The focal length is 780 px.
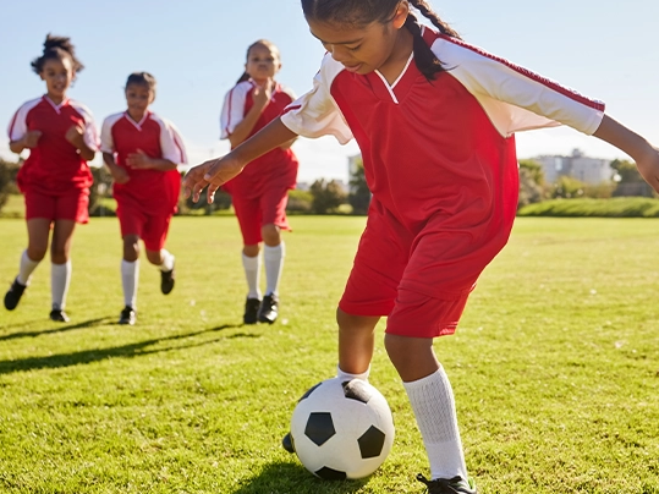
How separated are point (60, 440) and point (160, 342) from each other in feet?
8.04

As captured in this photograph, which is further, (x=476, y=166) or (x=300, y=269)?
(x=300, y=269)

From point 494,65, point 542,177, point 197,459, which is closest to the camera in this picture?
point 494,65

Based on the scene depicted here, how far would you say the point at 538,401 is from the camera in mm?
4183

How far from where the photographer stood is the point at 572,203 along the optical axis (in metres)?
44.0

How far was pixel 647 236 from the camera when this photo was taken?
20.0 metres

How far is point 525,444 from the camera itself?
3.48 metres

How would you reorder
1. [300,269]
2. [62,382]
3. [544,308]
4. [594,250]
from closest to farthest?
[62,382]
[544,308]
[300,269]
[594,250]

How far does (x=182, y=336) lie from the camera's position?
254 inches

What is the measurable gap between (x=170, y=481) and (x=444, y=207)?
5.12ft

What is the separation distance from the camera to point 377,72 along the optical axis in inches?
121

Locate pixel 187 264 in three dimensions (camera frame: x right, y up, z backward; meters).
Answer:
(-2.41, -0.30, -13.34)

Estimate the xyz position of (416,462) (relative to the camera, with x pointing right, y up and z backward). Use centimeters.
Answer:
(37, -92, -333)

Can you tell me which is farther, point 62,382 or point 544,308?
point 544,308

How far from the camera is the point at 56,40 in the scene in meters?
7.37

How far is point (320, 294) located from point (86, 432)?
5250 millimetres

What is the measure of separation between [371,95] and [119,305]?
6.00 meters

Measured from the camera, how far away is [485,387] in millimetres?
4496

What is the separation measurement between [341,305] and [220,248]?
14328 mm

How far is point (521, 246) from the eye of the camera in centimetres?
1739

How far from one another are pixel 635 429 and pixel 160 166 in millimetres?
5040

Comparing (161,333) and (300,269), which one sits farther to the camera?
(300,269)

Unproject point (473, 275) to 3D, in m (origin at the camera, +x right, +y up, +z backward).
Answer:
(0.54, -0.11, -2.90)
